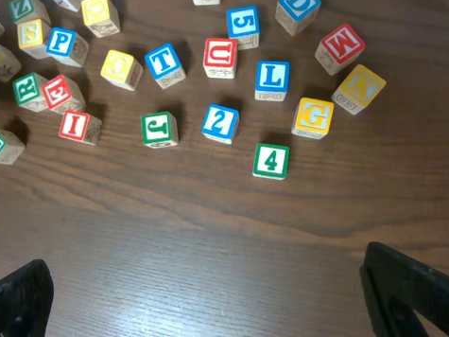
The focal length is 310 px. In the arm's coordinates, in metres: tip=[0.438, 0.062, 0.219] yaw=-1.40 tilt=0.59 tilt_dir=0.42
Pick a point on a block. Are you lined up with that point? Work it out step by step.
Block: at (342, 46)
Going straight down, the gripper lands at: (233, 229)
Gap right in the image ≈ 0.105 m
Gap up in the image ≈ 0.171 m
Image right, in the arm's axes = (cos(yaw), sin(yaw)) = (cos(-1.40), sin(-1.40)) = (0.170, -0.985)
Image up, in the arm's axes = (-sin(yaw), cos(yaw)) = (0.985, 0.170)
Move = gap right · image right + gap up · image up = 0.105 · (0.170, -0.985) + 0.171 · (0.985, 0.170) = (0.186, -0.074) m
New position = tip + move = (0.438, 0.062) + (0.186, -0.074) = (0.624, -0.012) m
Distance to move = √(0.186² + (-0.074)²) = 0.200 m
Lined up (within 0.02 m)? 0.200 ≥ 0.02, so no
